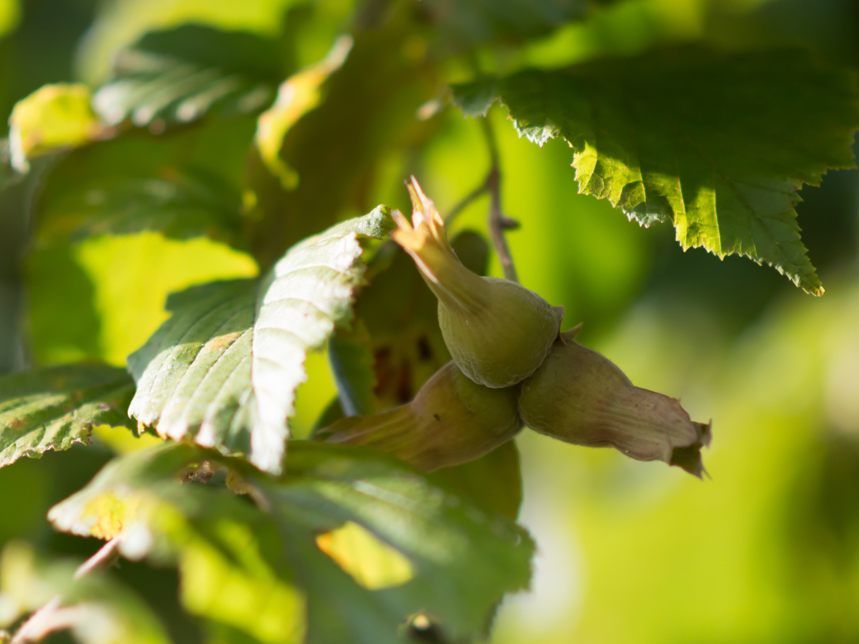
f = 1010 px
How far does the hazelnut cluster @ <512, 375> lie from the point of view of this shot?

About 16 cm.

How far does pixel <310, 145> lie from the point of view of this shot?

About 24 cm.

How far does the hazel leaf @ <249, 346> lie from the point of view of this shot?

About 16 cm.

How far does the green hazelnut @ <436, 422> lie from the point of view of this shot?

About 17 cm.

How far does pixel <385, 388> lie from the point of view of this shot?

About 20 cm.

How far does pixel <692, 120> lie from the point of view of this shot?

About 20 cm.

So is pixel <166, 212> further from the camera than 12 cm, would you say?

Yes.

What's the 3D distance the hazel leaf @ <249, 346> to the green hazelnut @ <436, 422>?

About 3 cm.

